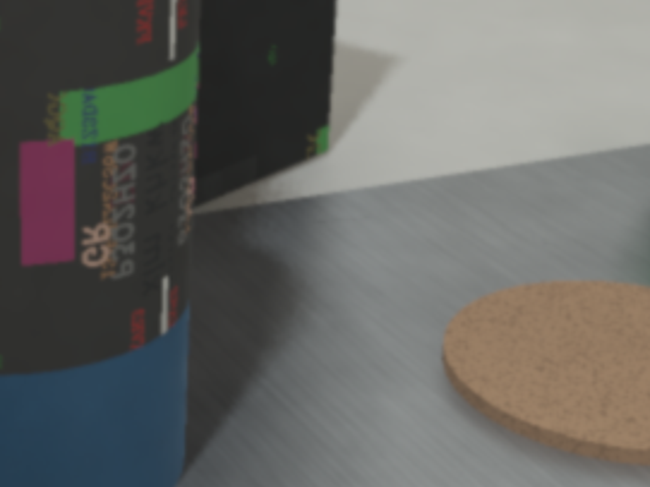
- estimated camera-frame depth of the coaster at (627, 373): 0.414 m
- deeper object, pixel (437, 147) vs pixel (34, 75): pixel (437, 147)
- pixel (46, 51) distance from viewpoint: 0.297 m
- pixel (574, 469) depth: 0.379 m
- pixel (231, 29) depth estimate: 0.494 m
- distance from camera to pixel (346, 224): 0.501 m
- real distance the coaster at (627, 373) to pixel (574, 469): 0.044 m
